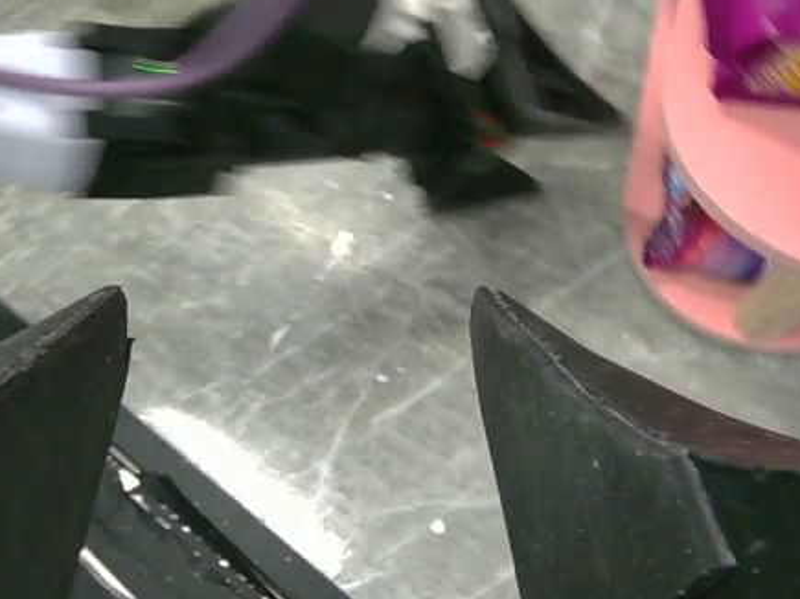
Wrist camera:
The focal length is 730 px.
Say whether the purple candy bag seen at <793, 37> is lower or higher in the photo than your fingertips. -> Higher.
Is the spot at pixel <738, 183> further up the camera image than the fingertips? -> Yes.
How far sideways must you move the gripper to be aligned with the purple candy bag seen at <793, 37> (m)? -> 0.185 m to the right.
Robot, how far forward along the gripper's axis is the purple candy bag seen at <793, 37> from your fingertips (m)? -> 0.149 m.
